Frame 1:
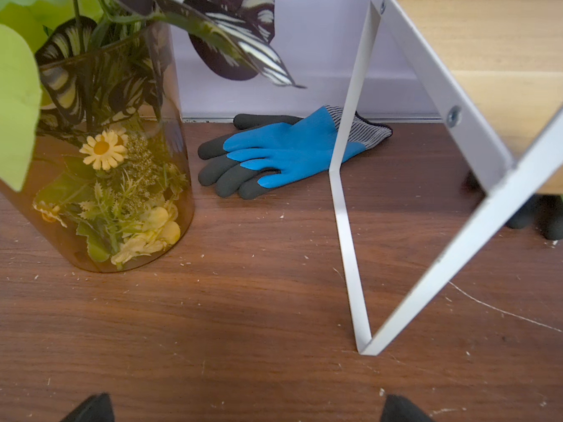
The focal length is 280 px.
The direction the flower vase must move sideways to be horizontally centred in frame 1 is right.
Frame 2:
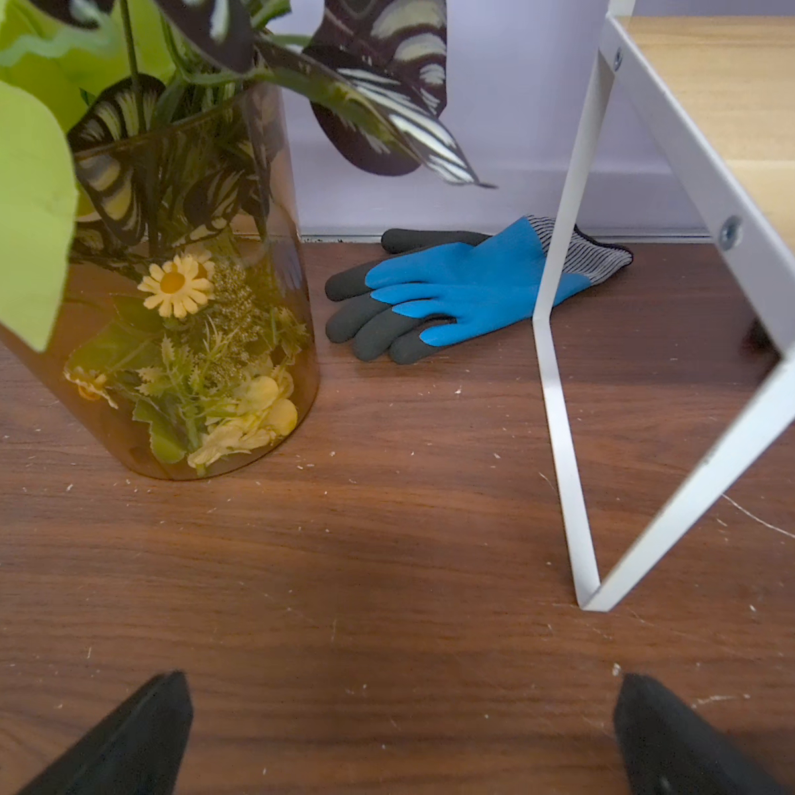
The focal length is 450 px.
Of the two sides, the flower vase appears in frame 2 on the left.
